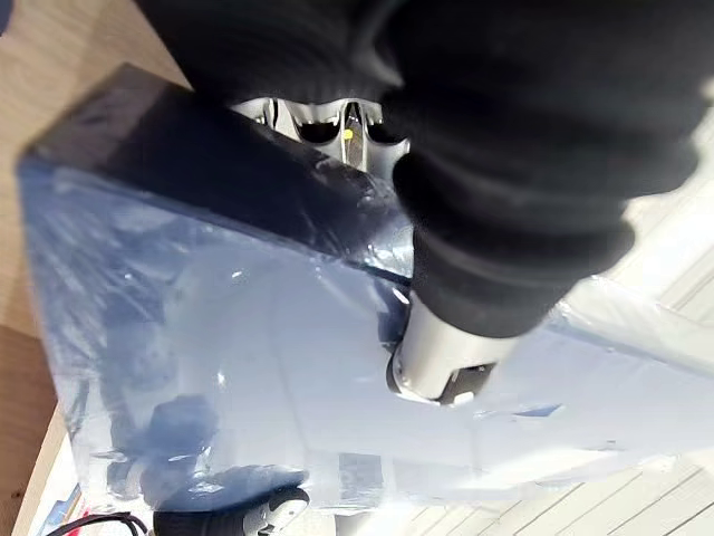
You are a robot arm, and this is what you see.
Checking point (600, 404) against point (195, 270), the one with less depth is point (195, 270).
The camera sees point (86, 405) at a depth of 0.116m.
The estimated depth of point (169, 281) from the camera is 0.083m.
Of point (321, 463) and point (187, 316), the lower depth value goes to point (187, 316).
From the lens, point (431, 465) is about 0.167m away.
